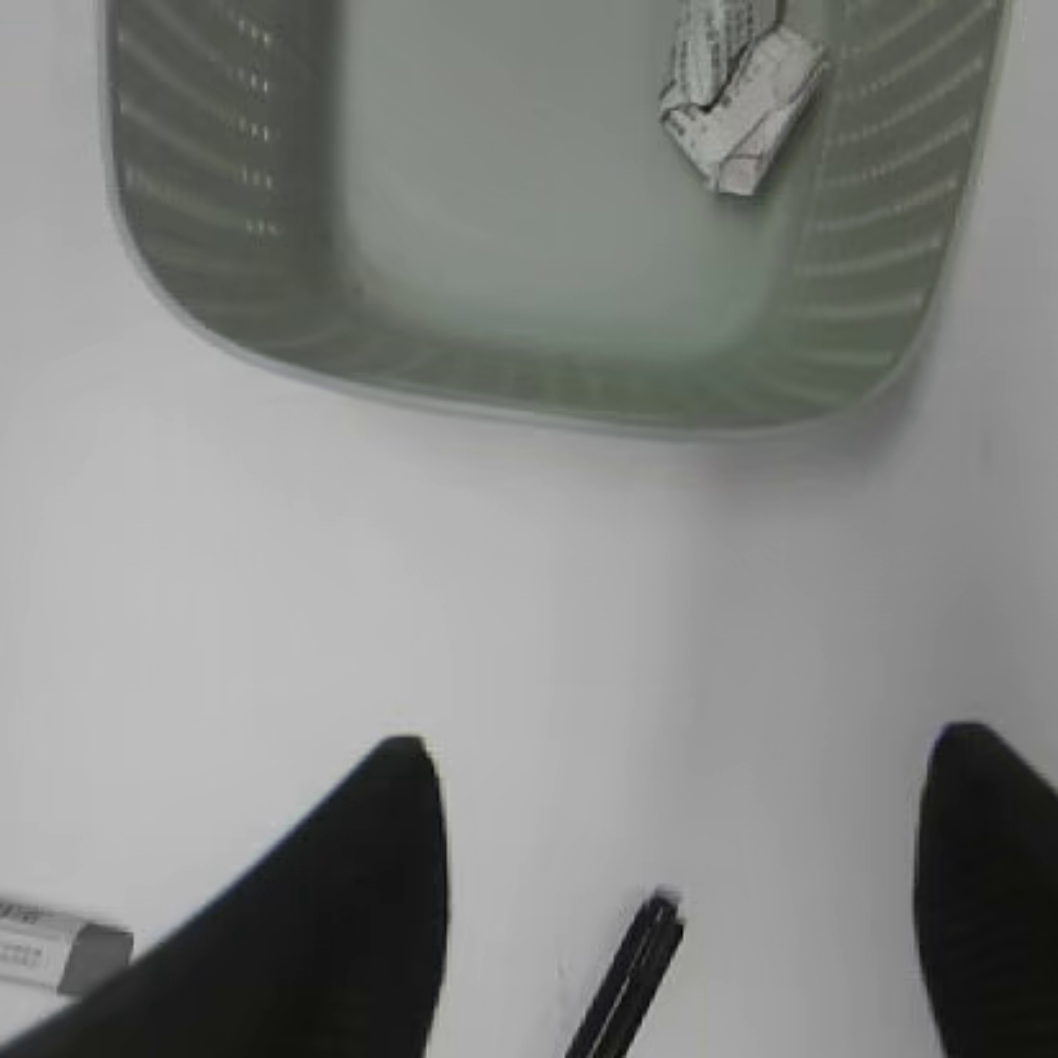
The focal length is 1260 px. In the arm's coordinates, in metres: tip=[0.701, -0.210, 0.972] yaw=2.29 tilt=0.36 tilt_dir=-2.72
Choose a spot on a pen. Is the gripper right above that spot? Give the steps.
Pen: at (643, 956)
Where the gripper would land: (592, 603)
Error right in the image ≈ 0.012 m
Error up in the image ≈ -0.090 m
Image right, in the arm's axes = (cos(yaw), sin(yaw)) = (cos(2.29), sin(2.29)) = (-0.659, 0.752)
Image up, in the arm's axes = (-sin(yaw), cos(yaw)) = (-0.752, -0.659)
Move = error right × image right + error up × image up = 0.012 × (-0.659, 0.752) + (-0.090) × (-0.752, -0.659) = (0.060, 0.068) m
Goal = tip + move = (0.701, -0.210) + (0.060, 0.068) = (0.761, -0.142) m
Length of the move = √(0.060² + 0.068²) = 0.091 m
Lined up (within 0.02 m)? 0.091 ≥ 0.02, so no
